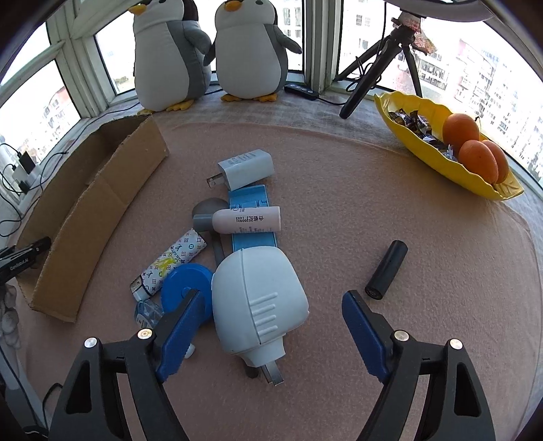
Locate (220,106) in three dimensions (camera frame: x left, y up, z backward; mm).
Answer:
(93, 230, -313)

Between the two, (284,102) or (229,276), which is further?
(284,102)

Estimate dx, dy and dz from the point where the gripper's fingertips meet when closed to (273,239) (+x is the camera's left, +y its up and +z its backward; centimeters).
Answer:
(0.1, 3.4, -4.2)

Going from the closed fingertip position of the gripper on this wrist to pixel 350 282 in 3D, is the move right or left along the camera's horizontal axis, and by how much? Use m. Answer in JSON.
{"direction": "right", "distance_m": 0.060}

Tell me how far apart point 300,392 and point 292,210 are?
0.15 m

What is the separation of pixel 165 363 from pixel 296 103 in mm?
373

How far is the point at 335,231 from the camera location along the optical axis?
177mm

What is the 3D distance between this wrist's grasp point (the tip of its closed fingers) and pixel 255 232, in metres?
0.06

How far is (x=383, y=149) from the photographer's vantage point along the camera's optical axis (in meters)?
0.23

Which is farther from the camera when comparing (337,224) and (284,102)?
(284,102)

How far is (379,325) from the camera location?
0.249 feet

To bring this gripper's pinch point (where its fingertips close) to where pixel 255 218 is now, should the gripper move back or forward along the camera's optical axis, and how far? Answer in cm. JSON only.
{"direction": "forward", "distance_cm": 3.0}

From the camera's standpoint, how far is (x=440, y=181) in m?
0.21

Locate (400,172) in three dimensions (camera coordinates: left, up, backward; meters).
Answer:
(-0.154, 0.077, -0.212)

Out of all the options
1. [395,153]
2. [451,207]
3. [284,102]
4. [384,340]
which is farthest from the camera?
[284,102]

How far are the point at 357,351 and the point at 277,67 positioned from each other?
15.08 inches

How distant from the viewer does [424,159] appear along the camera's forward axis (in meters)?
0.20

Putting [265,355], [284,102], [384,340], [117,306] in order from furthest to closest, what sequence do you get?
[284,102] > [117,306] > [265,355] > [384,340]

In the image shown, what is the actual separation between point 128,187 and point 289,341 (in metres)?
0.22

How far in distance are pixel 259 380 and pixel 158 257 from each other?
129 millimetres

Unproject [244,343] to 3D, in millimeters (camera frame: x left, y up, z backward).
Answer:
(14, -54, -95)

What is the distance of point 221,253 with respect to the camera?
0.553 ft

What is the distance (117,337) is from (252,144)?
26.0 centimetres

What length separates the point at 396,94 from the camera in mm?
235

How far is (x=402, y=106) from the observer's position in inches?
9.68

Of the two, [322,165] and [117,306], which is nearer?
[117,306]

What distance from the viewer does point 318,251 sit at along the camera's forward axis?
6.64 inches
